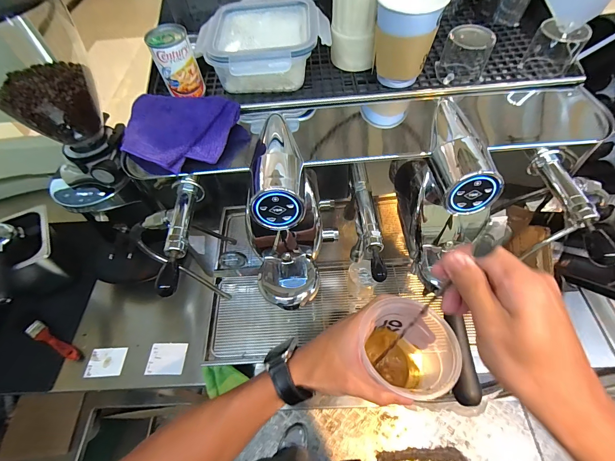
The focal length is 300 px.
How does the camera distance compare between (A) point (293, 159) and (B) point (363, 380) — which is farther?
(A) point (293, 159)

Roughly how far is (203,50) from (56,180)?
0.45m

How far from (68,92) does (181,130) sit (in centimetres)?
26.6

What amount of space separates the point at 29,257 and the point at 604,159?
1.16 m

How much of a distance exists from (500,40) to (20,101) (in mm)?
764

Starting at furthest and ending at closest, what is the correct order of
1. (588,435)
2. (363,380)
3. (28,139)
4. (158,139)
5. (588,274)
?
(28,139), (588,274), (158,139), (363,380), (588,435)

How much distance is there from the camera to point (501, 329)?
0.21 metres

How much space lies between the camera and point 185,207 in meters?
0.41

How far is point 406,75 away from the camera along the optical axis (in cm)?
42.4

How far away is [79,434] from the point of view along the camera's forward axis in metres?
0.99

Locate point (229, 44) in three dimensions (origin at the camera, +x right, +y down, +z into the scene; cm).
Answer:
(-10.5, -25.0, 40.8)

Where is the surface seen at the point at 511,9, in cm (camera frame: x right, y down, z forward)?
(32.9, -35.8, 49.0)

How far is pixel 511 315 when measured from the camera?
20.6cm

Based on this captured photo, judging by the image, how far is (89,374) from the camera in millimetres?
659

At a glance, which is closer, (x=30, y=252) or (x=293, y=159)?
(x=293, y=159)

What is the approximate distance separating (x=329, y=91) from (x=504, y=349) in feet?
1.29

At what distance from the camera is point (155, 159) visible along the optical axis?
380 mm

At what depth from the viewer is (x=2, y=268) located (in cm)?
62.6

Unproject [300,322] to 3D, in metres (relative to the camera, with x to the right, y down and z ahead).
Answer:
(-0.014, 0.184, 0.608)

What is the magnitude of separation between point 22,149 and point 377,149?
4.248 feet

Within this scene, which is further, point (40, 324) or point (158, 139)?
point (40, 324)

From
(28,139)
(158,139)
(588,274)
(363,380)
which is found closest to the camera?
(363,380)

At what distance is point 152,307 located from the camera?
0.94 metres
